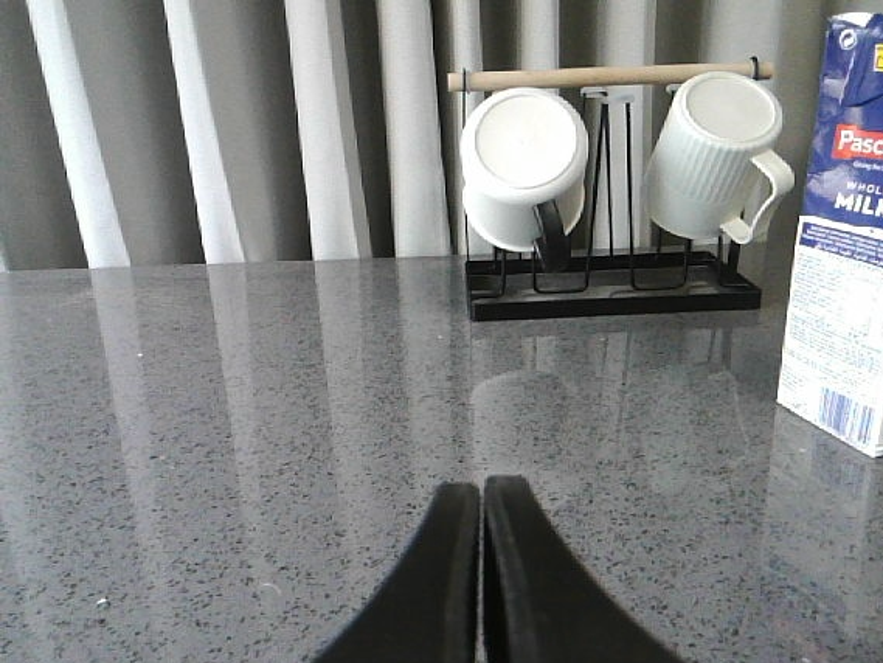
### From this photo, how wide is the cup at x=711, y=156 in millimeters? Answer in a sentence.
The true width of the cup at x=711, y=156 is 97 millimeters.

